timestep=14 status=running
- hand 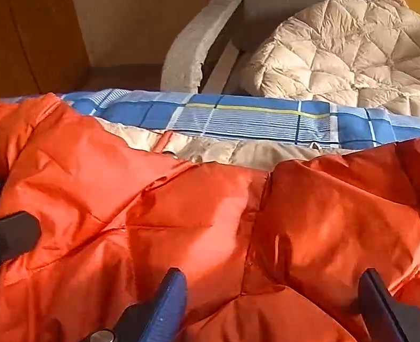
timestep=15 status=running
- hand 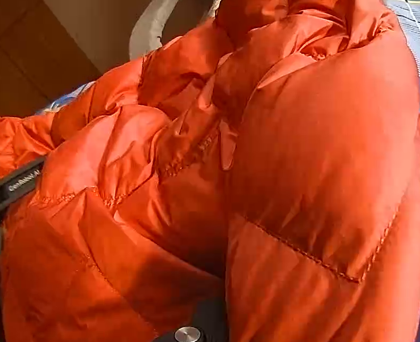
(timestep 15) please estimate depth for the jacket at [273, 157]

about 8.4 centimetres

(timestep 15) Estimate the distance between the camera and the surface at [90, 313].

about 14.3 centimetres

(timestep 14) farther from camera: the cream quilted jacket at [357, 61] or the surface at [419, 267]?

the cream quilted jacket at [357, 61]

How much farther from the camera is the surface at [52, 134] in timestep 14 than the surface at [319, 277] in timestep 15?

8.7 centimetres

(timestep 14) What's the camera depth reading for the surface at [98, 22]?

about 143.5 centimetres

